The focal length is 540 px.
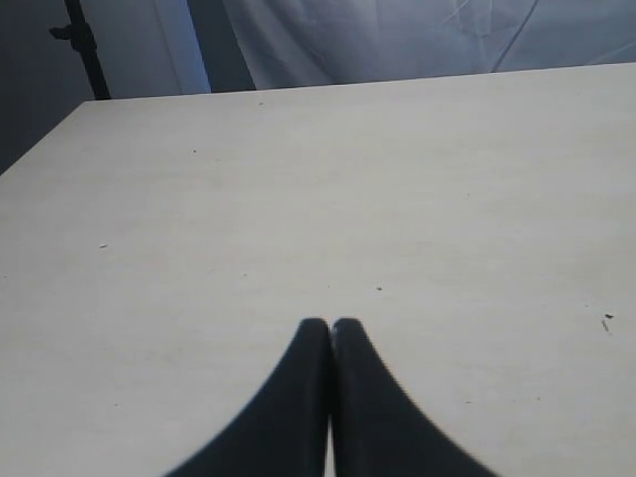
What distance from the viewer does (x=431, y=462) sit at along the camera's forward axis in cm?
6.8

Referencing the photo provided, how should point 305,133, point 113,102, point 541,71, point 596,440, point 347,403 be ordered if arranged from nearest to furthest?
1. point 347,403
2. point 596,440
3. point 305,133
4. point 541,71
5. point 113,102

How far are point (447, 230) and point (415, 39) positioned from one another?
0.459m

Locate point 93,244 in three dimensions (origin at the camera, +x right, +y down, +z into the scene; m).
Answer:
(-0.183, 0.005, 0.450)

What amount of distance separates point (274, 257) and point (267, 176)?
120 mm

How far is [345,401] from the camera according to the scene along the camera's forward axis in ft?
0.278

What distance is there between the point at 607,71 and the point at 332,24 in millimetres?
382

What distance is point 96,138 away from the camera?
61.3cm

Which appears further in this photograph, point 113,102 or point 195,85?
point 195,85

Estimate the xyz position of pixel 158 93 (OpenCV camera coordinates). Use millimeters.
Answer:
(-307, -280, 1045)

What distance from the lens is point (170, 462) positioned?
28.9cm

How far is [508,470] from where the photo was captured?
0.263 meters

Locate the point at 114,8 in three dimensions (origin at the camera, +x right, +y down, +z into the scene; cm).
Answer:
(-35.5, -40.2, 94.4)

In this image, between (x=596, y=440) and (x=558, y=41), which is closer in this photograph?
(x=596, y=440)

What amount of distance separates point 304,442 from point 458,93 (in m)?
0.579

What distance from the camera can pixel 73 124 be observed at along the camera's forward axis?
2.143ft

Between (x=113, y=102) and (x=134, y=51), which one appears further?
(x=134, y=51)

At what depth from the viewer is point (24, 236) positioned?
47.1 cm

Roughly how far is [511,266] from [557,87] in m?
0.303

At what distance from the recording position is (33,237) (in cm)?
46.8

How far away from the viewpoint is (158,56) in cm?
100.4

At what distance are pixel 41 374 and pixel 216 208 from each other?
18.6 cm

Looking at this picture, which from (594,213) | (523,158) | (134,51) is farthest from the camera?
(134,51)
